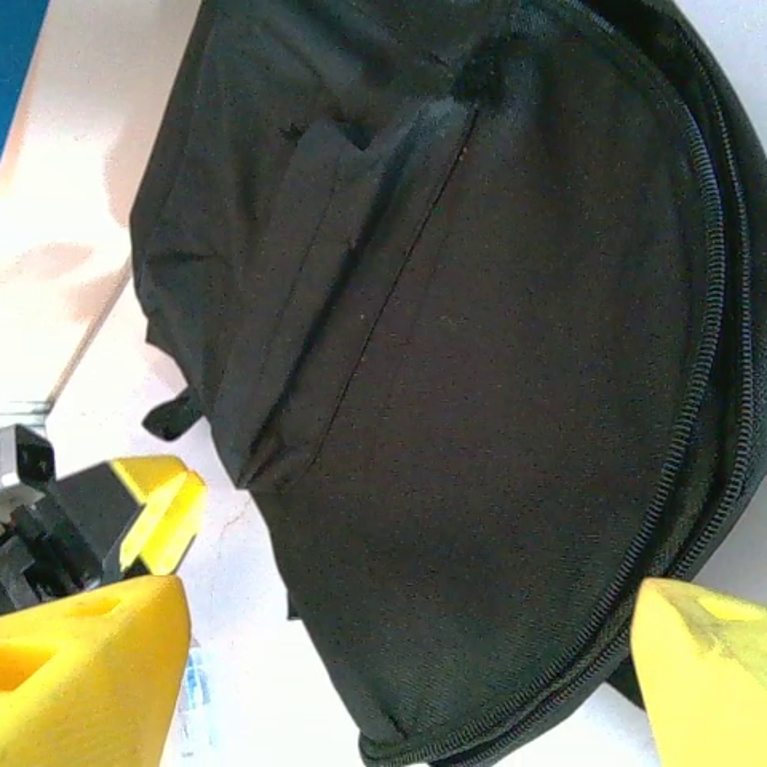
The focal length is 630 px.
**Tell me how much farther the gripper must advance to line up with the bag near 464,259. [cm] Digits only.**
18.0

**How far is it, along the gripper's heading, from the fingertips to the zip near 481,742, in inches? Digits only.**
2.3

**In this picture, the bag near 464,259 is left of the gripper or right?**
right

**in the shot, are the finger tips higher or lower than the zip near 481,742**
higher

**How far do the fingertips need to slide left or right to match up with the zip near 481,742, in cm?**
right: 2.3

